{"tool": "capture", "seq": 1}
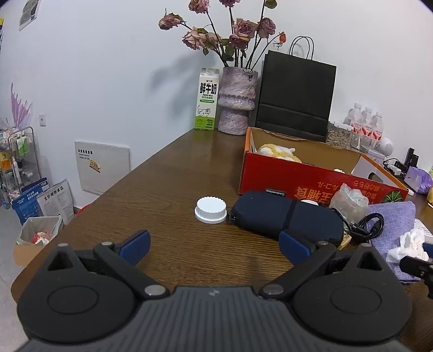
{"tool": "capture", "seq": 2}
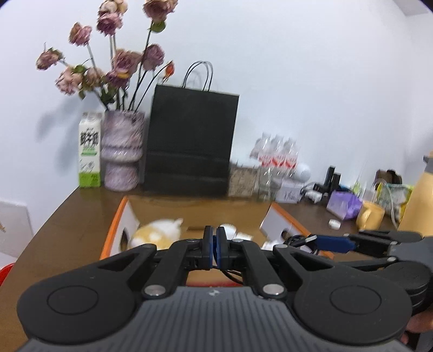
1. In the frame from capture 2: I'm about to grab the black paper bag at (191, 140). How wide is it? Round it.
26 centimetres
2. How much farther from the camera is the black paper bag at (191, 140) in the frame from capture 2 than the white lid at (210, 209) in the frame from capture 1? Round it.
34 centimetres
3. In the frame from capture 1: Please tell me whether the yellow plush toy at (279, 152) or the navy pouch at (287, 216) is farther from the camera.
The yellow plush toy
